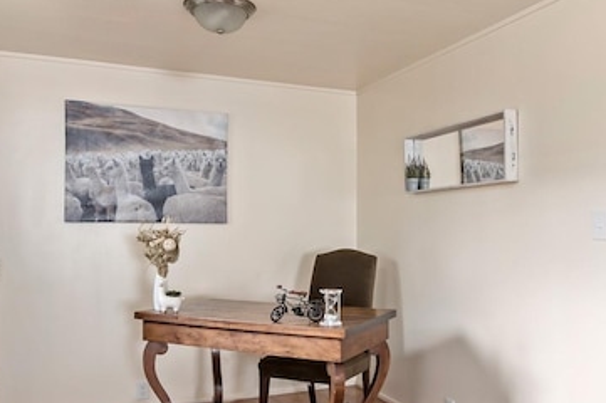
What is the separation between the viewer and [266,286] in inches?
169

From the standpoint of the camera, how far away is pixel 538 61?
2.82m

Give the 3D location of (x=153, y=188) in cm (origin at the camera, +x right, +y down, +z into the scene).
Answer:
(-99, -8, 402)

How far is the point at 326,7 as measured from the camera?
9.54ft

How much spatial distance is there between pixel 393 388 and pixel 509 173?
1865 mm

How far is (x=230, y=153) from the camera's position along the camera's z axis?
4250 millimetres

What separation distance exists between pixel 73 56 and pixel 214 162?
108 centimetres

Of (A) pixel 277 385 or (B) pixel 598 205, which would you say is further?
(A) pixel 277 385

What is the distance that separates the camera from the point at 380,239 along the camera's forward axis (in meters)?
4.26

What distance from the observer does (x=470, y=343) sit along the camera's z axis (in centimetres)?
323

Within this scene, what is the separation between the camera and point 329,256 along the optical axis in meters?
3.95

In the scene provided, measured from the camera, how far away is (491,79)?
314 cm

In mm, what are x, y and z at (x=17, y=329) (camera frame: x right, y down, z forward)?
(-1734, 789, 3687)

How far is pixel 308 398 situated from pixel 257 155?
1.78 m

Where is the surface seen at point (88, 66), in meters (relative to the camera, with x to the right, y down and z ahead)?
(-1.36, -0.85, 3.92)

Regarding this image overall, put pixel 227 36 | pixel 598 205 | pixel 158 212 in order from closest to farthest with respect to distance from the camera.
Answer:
pixel 598 205, pixel 227 36, pixel 158 212

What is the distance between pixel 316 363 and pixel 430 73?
1.88m

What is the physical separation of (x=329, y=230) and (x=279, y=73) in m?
1.22

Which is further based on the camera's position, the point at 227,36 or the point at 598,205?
the point at 227,36

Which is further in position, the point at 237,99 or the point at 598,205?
the point at 237,99

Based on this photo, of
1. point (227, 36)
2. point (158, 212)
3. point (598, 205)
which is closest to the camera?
point (598, 205)

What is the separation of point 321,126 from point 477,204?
64.8 inches

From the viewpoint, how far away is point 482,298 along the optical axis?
124 inches
